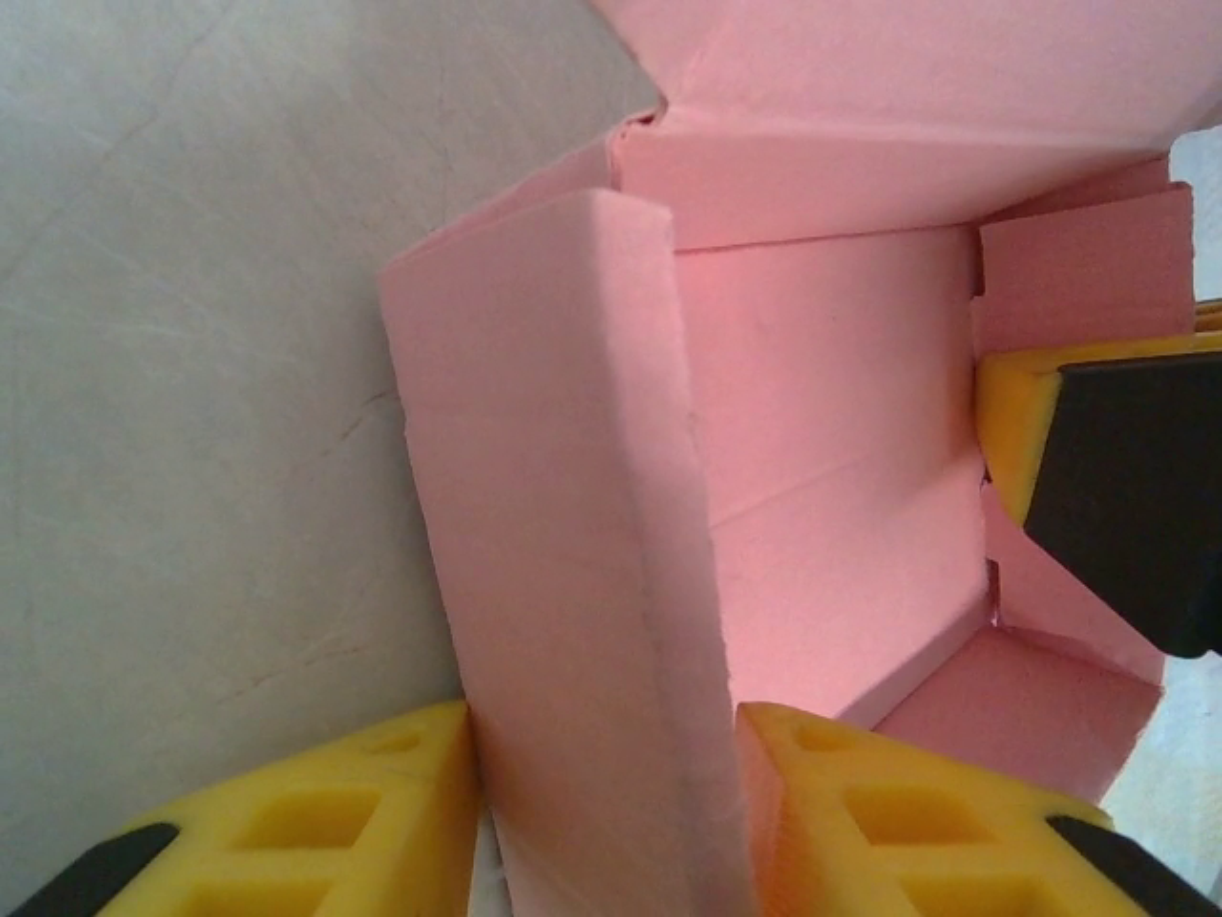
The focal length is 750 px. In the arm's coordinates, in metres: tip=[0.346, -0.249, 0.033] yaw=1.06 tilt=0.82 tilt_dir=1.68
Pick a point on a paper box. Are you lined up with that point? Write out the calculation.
Paper box: pixel (936, 180)
Where the gripper would land if it went straight down: (542, 716)
Gap right in the image: about 0.053 m
Gap up in the image: about 0.078 m
Image right, in the arm's axes = (cos(yaw), sin(yaw)) = (cos(1.06), sin(1.06)) = (0.489, 0.872)
Image up, in the arm's axes = (-sin(yaw), cos(yaw)) = (-0.872, 0.489)
Move = gap right * image right + gap up * image up = 0.053 * (0.489, 0.872) + 0.078 * (-0.872, 0.489) = (-0.042, 0.084) m
Goal = tip + move = (0.346, -0.249) + (-0.042, 0.084) = (0.304, -0.165) m
Distance to move = sqrt((-0.042)^2 + 0.084^2) = 0.094 m
Lined up (within 0.02 m)? 0.094 >= 0.02, so no
